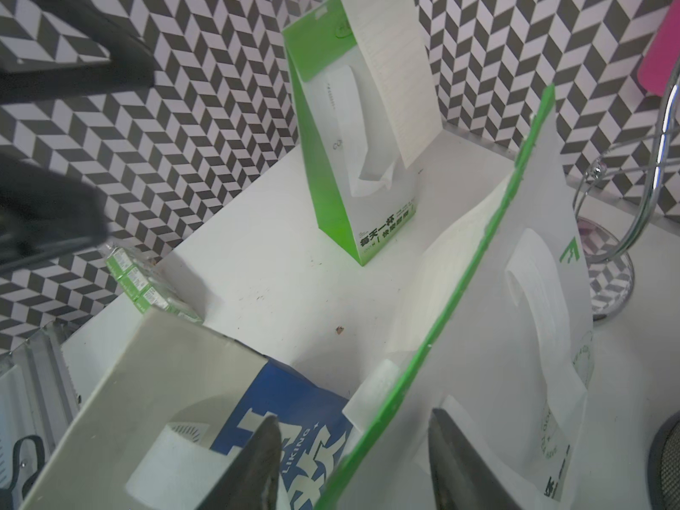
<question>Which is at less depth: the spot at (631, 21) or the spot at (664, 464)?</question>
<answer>The spot at (664, 464).</answer>
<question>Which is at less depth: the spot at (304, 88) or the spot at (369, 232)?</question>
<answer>The spot at (304, 88).</answer>
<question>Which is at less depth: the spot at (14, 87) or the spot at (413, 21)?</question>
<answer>The spot at (14, 87).</answer>
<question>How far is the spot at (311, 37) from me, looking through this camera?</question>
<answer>0.225 m.</answer>
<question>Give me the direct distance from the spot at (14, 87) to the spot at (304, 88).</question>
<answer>0.172 m.</answer>
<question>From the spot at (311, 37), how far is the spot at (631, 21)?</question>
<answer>0.339 m.</answer>
